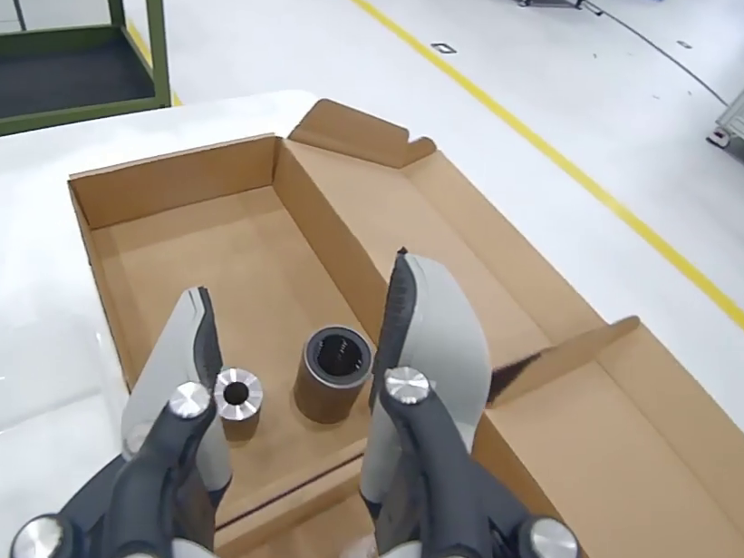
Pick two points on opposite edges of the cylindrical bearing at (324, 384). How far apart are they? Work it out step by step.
Actual size ≈ 8.1 cm
Opposite edges: (308, 418), (352, 329)
Size in the image = sqrt((352 - 308)^2 + (418 - 329)^2) = 99 px
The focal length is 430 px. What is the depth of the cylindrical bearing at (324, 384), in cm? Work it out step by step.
Distance = focal length * actual size / size in the image = 430 * 8.1 / 99 = 35.2 cm
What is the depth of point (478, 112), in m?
1.959
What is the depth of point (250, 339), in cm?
38.9
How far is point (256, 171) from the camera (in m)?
0.480
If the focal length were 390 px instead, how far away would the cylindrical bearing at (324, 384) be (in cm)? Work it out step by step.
Distance = focal length * actual size / size in the image = 390 * 8.1 / 99 = 31.9 cm
